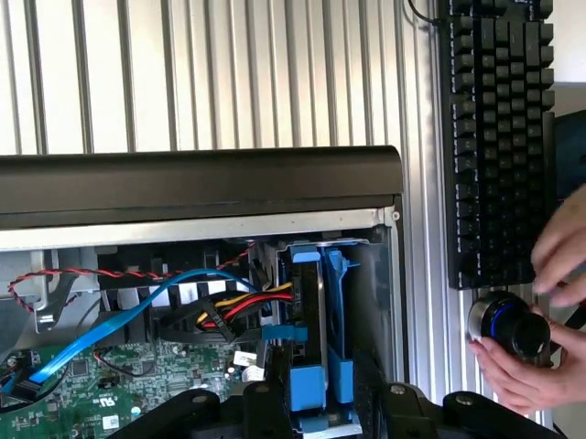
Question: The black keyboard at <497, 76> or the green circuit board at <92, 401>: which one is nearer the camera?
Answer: green circuit board

